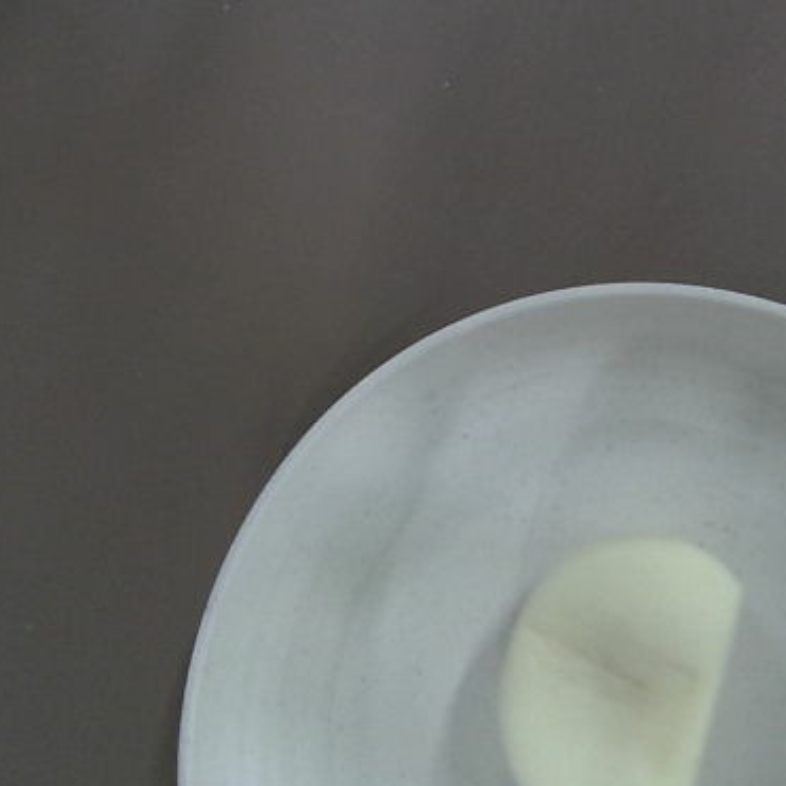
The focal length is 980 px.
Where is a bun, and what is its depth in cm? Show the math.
Position in the image: (622, 681)
Endpoints: (503, 657), (712, 709)
Size in pixels = √((712 - 503)² + (709 - 657)²) = 215 px
Physical size ≈ 4.9 cm
Distance = focal length × physical size / size in pixels = 980 × 4.9 / 215 = 22.3 cm
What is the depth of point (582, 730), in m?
0.222
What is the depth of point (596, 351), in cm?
22.9
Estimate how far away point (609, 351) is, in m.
0.228
